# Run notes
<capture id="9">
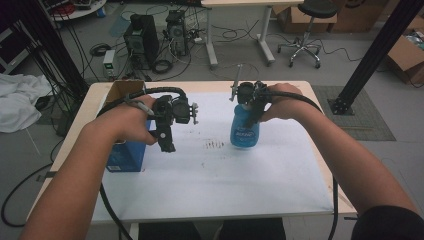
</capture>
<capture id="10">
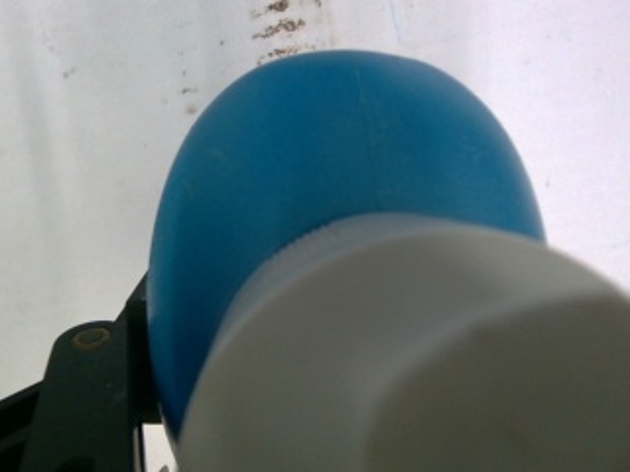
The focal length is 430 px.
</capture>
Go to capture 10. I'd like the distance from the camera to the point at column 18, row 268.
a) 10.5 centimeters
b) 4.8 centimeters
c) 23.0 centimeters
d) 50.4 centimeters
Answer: c) 23.0 centimeters
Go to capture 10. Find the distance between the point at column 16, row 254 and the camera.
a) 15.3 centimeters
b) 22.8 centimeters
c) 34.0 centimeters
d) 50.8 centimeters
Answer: b) 22.8 centimeters
